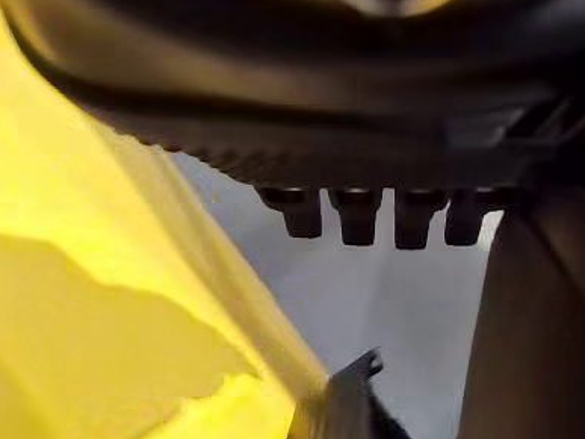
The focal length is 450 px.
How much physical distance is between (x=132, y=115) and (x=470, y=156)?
1.70 inches

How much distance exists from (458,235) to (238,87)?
3.10 inches

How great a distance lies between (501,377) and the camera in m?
0.05

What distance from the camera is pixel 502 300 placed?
0.06 meters

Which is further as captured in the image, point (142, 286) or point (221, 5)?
point (142, 286)

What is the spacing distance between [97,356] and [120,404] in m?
0.01

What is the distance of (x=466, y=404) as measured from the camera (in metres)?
0.07

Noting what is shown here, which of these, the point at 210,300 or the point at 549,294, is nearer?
the point at 549,294

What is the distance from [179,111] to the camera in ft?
0.20

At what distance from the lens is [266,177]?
0.08m

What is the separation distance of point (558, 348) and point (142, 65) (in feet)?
0.18

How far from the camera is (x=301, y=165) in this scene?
0.233 ft

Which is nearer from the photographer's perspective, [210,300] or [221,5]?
[221,5]

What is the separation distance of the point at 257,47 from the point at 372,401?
0.302 feet

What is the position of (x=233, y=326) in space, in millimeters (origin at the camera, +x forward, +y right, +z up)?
(168, -21, -39)

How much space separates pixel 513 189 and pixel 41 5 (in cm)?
6.0

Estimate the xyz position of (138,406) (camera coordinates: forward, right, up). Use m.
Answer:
(0.131, -0.043, -0.053)

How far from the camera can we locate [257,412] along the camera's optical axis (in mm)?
151

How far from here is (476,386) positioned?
0.201ft

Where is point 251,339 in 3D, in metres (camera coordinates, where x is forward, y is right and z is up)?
(0.176, -0.016, -0.047)

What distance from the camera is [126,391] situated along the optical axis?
0.431 ft
